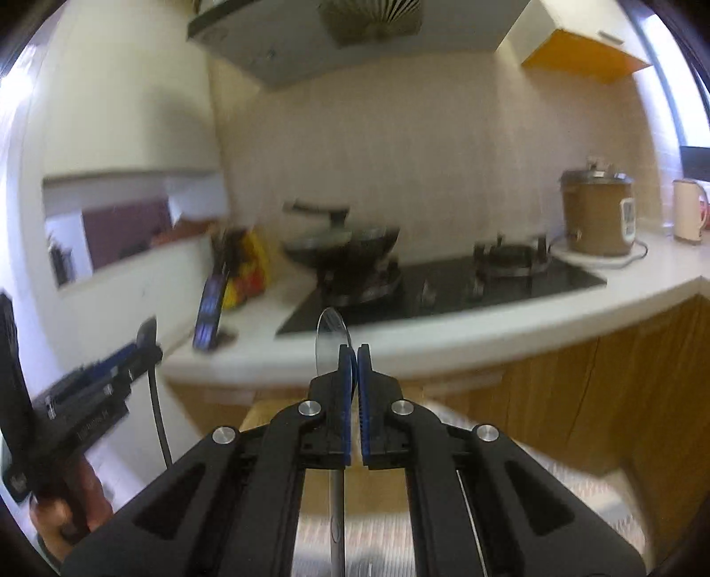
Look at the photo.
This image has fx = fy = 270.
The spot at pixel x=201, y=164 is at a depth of eight hundred three millimetres.
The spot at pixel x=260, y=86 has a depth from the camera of eight hundred eleven millimetres.
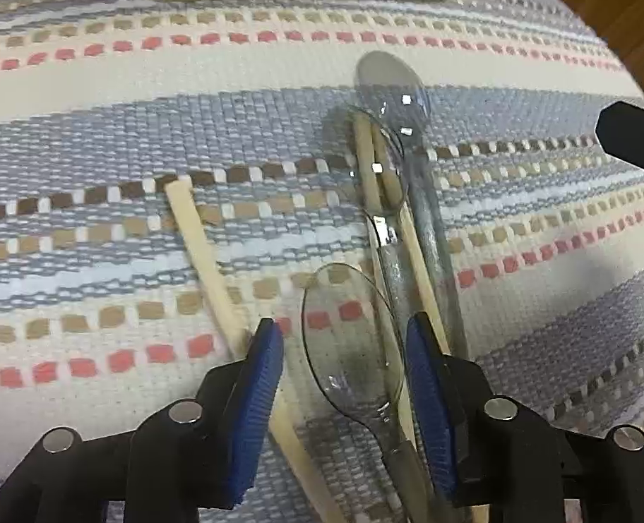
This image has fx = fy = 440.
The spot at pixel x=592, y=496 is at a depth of fifty-six millimetres.
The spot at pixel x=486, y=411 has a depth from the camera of seventy-three millimetres.
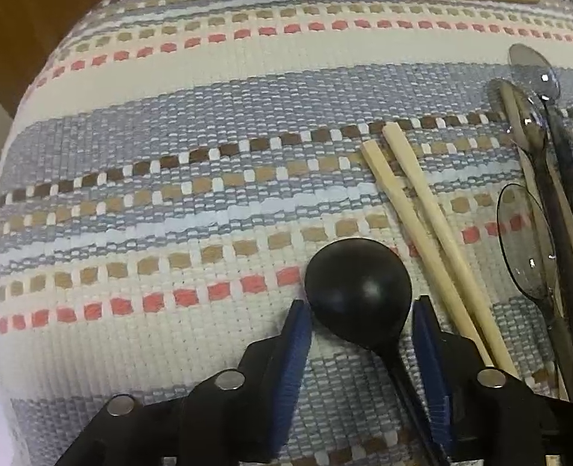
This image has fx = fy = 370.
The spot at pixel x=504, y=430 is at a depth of fifty-six millimetres.
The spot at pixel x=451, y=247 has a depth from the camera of one hundred thirty-seven millimetres.
